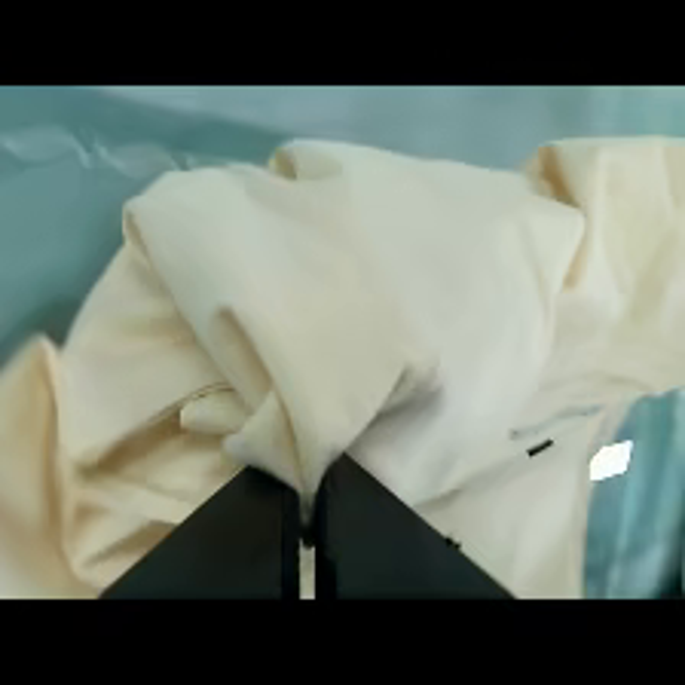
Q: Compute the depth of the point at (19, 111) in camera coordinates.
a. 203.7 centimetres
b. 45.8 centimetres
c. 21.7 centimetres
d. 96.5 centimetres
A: c.
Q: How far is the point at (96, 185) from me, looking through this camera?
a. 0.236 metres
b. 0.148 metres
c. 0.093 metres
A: a.
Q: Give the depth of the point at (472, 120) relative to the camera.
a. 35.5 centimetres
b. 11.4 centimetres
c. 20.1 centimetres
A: a.
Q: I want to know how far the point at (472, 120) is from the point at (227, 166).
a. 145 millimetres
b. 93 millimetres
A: a.
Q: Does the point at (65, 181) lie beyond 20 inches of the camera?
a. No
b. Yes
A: a.
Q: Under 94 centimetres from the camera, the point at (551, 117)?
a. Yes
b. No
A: a.
